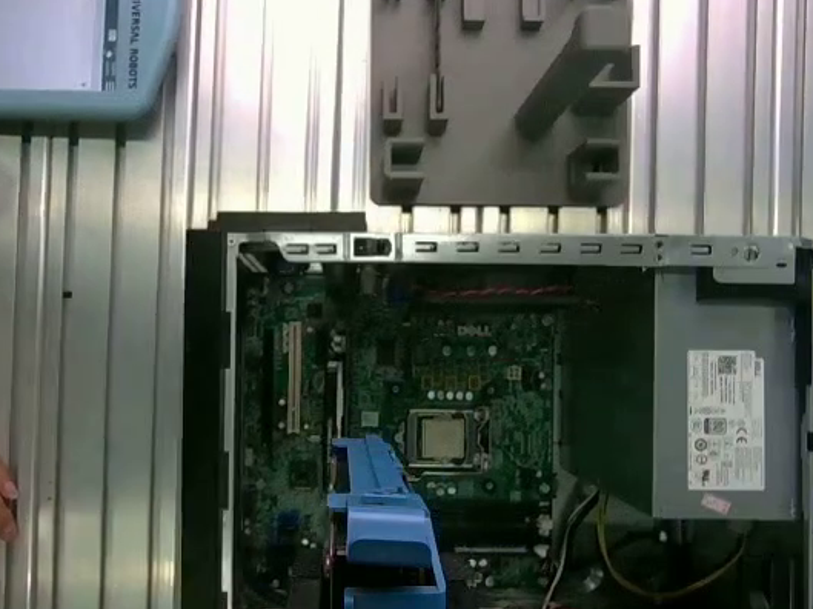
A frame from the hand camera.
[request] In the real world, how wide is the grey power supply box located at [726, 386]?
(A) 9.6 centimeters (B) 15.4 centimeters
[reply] B
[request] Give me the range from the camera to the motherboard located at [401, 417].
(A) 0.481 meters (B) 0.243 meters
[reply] A
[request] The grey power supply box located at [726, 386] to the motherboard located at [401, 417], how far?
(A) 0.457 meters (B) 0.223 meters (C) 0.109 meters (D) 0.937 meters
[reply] B
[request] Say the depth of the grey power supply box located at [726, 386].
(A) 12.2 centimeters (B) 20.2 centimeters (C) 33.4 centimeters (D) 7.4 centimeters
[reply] C
